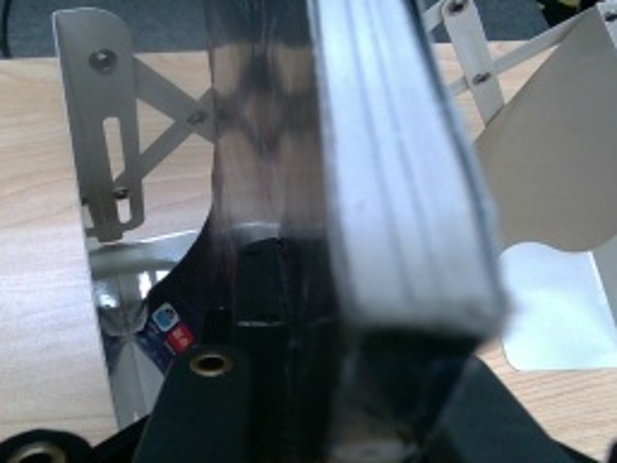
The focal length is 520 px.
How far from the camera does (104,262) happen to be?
0.294 meters

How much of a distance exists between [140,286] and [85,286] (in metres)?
0.032

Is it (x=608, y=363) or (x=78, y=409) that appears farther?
(x=608, y=363)

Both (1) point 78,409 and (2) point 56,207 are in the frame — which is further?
(2) point 56,207

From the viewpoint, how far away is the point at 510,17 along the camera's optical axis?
1478 millimetres

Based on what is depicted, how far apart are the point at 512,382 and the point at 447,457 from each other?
0.297m

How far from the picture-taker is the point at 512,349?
340 millimetres

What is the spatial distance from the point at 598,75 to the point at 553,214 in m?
0.068

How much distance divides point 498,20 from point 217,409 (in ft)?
5.246

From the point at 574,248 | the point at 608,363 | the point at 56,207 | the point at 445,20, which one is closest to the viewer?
the point at 445,20

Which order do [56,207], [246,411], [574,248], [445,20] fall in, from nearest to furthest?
[246,411], [445,20], [574,248], [56,207]

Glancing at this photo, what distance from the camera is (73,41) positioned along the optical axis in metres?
0.165

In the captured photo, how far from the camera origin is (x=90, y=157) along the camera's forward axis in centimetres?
22.0

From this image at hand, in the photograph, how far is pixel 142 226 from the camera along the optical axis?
1.024ft

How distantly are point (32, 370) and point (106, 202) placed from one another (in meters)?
0.100

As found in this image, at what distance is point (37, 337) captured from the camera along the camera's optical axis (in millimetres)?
270

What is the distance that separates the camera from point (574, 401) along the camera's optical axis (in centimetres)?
33.6

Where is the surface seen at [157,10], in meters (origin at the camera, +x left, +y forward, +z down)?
(0.356, 1.205, -0.517)

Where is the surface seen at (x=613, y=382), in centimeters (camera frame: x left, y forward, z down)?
(-19.1, 34.8, 9.6)

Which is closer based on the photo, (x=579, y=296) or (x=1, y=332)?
(x=1, y=332)

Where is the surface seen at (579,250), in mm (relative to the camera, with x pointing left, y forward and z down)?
(-129, 266, 10)

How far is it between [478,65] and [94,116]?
0.193 meters

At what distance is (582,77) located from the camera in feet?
0.851
